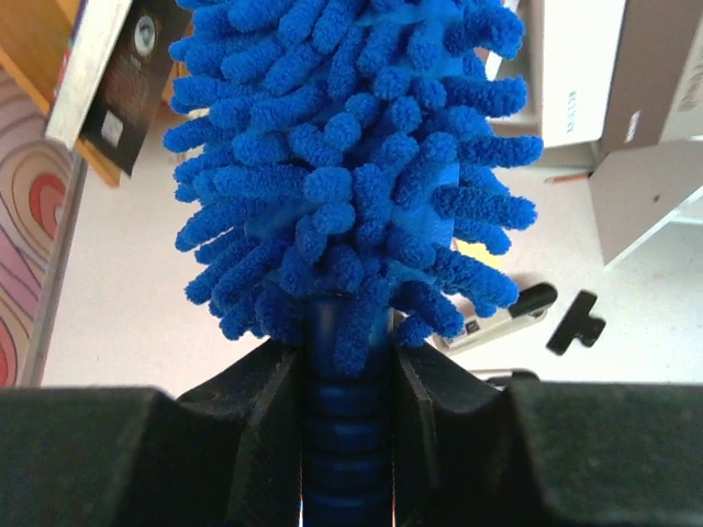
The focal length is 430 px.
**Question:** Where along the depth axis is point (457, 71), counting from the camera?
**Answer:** 10.8 cm

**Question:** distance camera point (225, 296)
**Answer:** 11.1 cm

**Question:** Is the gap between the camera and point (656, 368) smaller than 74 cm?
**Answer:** yep

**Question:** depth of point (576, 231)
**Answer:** 60.9 cm

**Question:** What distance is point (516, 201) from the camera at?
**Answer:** 9.6 cm

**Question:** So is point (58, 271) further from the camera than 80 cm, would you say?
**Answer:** nope

